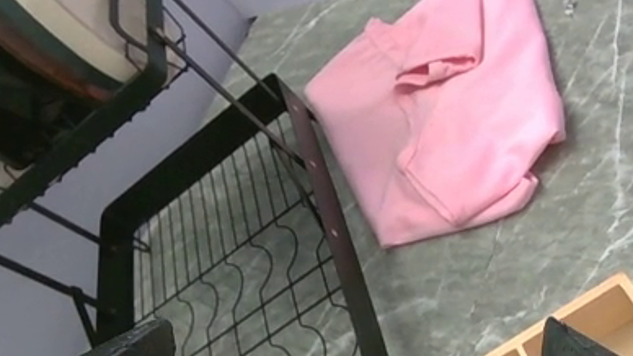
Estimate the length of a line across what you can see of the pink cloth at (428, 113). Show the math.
True span ≈ 22.4 cm
Edges: (338, 158), (548, 56)
Span in the image = √((548 − 338)² + (158 − 56)²) = 233 px
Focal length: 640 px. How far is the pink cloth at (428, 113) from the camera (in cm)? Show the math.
Depth = focal length × true span / span in the image = 640 × 22.4 / 233 = 61.5 cm
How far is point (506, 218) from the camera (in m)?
0.522
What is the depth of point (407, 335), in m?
0.523
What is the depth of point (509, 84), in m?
0.559
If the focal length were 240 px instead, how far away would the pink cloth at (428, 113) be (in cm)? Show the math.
Depth = focal length × true span / span in the image = 240 × 22.4 / 233 = 23.1 cm
